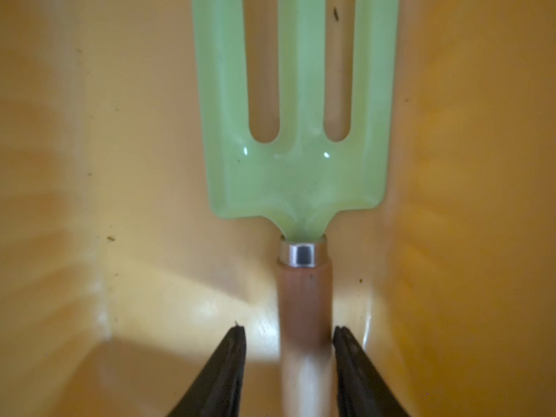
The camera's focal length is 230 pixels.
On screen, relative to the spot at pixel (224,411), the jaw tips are higher.
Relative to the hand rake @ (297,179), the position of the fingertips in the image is lower.
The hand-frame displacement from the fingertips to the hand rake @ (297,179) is 0.3 cm right, 5.6 cm up and 2.2 cm forward.
